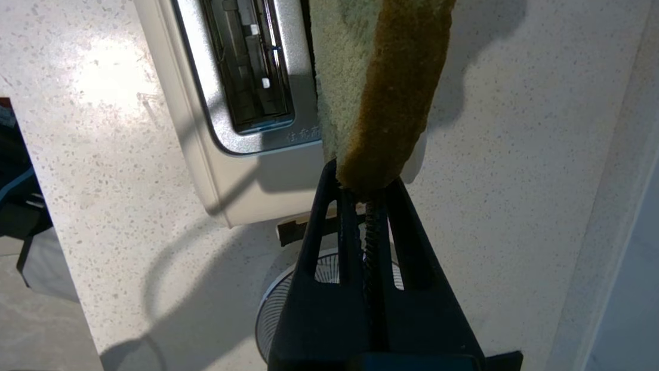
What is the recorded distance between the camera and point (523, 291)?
1.703ft

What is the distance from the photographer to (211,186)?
188 mm

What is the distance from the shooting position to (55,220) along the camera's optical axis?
338 mm

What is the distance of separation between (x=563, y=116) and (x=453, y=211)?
158 millimetres

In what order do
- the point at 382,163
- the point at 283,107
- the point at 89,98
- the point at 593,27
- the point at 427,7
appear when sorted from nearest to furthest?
the point at 427,7 → the point at 382,163 → the point at 283,107 → the point at 89,98 → the point at 593,27

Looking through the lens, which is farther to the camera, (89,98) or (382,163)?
(89,98)

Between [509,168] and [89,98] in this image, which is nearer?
[89,98]

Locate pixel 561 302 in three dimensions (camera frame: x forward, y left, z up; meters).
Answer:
(0.544, -0.324, -0.164)

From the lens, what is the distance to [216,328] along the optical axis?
42.4 centimetres

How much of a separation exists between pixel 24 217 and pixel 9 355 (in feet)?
2.265

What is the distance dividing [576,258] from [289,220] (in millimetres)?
462

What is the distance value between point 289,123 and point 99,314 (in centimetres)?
32.9

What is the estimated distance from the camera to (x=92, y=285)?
0.371 metres

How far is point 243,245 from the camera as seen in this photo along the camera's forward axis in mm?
393

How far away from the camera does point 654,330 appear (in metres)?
0.450

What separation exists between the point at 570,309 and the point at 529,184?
8.54 inches

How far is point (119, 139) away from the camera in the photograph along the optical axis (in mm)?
324

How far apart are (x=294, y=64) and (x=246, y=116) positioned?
3.4 centimetres

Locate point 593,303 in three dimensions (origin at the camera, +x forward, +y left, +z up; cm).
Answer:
(51.1, -34.6, -15.5)

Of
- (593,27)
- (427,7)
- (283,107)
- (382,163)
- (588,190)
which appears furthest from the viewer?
(588,190)

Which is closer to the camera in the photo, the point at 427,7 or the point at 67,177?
the point at 427,7

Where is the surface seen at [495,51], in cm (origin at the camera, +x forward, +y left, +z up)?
(38.2, -16.1, 13.1)

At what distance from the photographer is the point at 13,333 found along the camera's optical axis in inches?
50.84
